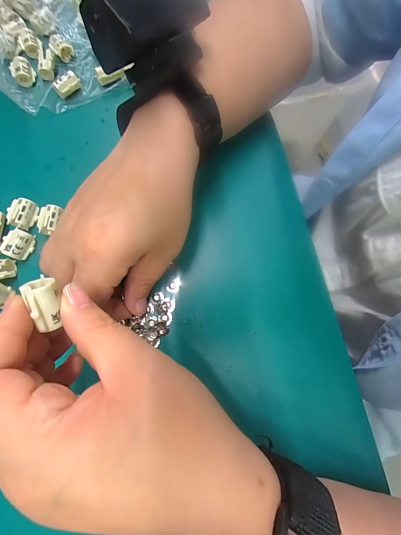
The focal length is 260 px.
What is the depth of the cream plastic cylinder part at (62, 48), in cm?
25.4
